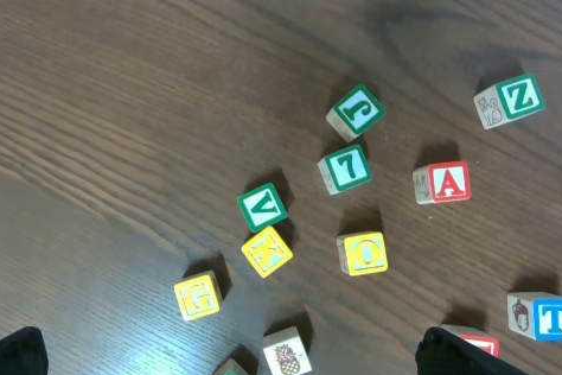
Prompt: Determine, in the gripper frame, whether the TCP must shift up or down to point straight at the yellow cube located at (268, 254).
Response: down

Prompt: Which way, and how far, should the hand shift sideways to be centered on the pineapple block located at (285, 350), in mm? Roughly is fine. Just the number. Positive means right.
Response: +44

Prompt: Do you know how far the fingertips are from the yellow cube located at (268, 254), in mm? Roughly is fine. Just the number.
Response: 207

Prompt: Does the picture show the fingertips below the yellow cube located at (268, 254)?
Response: yes

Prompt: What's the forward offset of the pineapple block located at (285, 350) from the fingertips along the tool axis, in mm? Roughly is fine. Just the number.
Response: 149

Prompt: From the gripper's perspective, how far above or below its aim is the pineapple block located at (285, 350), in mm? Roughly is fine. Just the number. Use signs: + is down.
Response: +153

